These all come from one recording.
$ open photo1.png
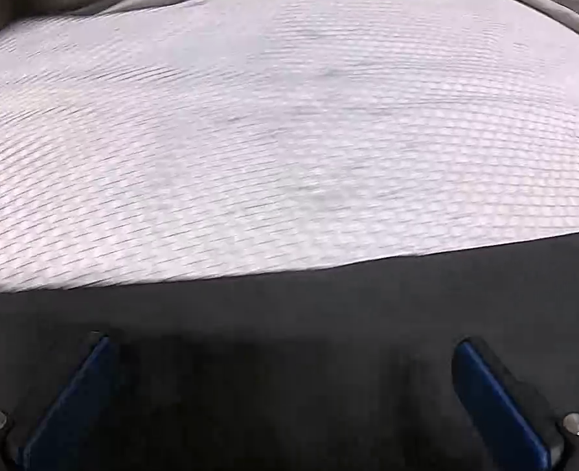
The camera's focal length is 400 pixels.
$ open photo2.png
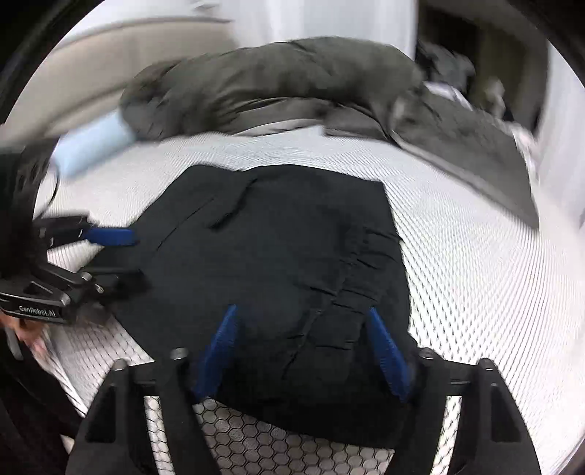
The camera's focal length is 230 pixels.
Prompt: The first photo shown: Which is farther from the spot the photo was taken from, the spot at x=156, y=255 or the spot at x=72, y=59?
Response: spot at x=72, y=59

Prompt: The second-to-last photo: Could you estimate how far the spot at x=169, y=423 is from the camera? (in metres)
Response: 0.120

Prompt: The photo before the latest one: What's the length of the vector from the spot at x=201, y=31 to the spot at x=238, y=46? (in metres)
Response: 0.051

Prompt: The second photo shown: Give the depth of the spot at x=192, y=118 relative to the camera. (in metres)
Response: 0.603

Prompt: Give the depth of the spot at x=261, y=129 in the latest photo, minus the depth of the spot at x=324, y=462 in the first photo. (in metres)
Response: 0.486

